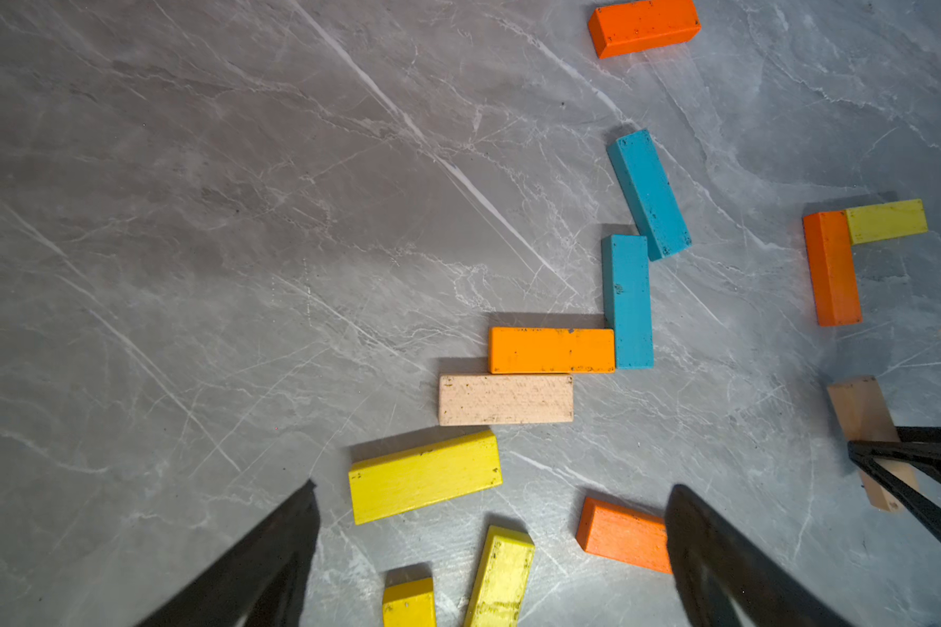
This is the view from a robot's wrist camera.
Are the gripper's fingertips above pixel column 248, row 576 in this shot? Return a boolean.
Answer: True
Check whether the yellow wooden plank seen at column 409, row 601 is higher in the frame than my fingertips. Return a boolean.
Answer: False
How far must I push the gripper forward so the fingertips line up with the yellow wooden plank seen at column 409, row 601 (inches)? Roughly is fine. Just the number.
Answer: 2
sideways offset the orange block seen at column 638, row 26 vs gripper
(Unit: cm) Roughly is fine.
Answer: right 11
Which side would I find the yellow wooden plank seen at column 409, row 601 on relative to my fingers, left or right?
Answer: left
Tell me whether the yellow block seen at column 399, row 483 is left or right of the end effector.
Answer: left
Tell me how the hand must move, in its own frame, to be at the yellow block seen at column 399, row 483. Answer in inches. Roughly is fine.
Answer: left 2 / down 4 / forward 3
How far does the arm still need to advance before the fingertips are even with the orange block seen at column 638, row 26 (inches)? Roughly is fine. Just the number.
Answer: 11
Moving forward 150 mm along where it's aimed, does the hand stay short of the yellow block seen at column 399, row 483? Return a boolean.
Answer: False
